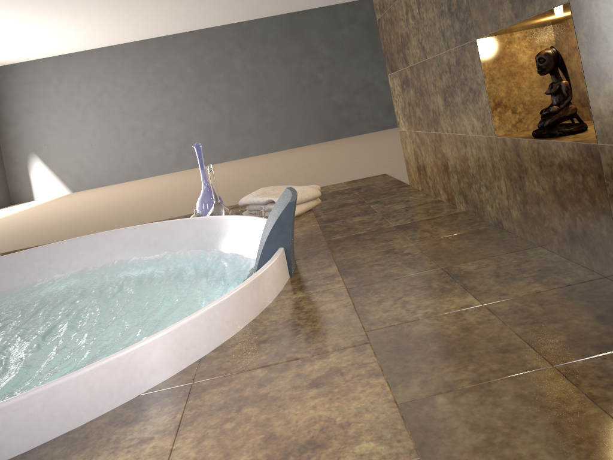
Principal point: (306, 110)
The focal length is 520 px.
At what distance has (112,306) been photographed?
1.69 m

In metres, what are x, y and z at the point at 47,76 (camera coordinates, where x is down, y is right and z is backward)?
(-0.63, -4.69, -9.38)

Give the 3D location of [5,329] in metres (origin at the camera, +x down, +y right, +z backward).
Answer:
(0.69, -0.96, -1.65)

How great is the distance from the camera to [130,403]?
36.2 inches

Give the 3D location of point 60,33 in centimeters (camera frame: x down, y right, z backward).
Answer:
(-117, -374, -788)

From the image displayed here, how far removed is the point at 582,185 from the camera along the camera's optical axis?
1368 millimetres

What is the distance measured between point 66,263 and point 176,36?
760 centimetres

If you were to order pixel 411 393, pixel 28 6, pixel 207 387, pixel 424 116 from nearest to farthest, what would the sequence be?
1. pixel 207 387
2. pixel 411 393
3. pixel 424 116
4. pixel 28 6

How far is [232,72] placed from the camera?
9.59 metres

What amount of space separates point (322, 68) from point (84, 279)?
782 centimetres

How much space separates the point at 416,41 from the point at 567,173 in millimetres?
1258

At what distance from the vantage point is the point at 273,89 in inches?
379

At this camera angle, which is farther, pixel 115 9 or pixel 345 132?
pixel 345 132

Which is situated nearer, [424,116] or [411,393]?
[411,393]

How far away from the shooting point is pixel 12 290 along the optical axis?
2188 mm

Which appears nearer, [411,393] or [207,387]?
[207,387]

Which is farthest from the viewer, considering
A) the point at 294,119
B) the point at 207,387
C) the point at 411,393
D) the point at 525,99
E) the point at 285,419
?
the point at 294,119

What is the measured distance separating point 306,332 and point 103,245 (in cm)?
163

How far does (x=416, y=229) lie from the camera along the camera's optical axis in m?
2.18

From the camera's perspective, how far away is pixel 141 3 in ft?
23.2

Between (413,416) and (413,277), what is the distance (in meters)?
0.71

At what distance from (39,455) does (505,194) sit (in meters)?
1.57

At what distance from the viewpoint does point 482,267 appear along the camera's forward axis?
159cm
